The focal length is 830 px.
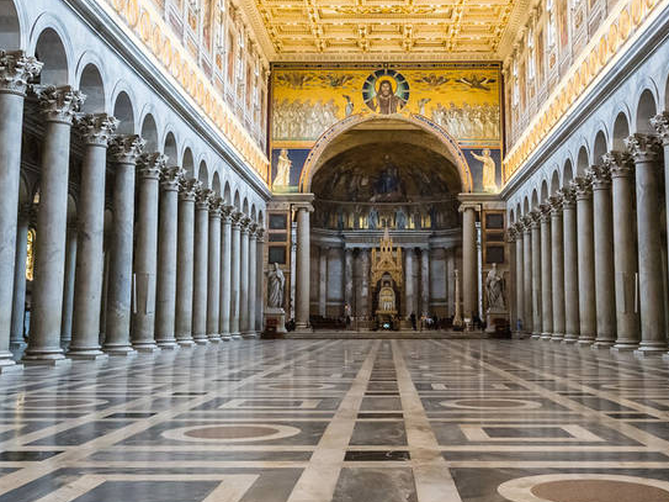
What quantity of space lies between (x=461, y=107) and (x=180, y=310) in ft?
74.6

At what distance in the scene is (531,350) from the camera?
81.4ft

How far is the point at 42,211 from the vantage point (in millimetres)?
17454

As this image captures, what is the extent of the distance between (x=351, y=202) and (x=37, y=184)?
3065cm

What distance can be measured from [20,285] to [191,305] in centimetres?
564

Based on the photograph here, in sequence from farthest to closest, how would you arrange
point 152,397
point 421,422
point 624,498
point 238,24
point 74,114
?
point 238,24 > point 74,114 > point 152,397 > point 421,422 > point 624,498

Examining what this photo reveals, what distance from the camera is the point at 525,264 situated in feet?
130

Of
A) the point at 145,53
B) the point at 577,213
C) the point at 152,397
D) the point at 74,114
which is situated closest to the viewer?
the point at 152,397

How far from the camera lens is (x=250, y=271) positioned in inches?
1719

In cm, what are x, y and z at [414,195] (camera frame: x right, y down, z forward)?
(560, -387, 5767)

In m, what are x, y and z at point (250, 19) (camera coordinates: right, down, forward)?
(-3.97, -11.00, 39.18)

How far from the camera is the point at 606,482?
4754mm

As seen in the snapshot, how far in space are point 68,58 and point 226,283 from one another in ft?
61.7

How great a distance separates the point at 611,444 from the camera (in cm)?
615

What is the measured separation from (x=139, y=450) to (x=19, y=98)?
11.4 metres

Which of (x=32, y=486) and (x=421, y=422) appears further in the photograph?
(x=421, y=422)

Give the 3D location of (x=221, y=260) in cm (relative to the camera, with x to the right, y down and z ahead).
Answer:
(-477, 39, 3578)

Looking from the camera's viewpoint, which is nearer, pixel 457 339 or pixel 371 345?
pixel 371 345

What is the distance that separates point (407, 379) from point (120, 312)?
452 inches

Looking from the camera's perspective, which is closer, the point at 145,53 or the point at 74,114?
the point at 74,114

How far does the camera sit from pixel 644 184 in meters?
21.2

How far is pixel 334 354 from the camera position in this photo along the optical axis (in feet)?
73.9

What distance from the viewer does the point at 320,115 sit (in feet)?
149
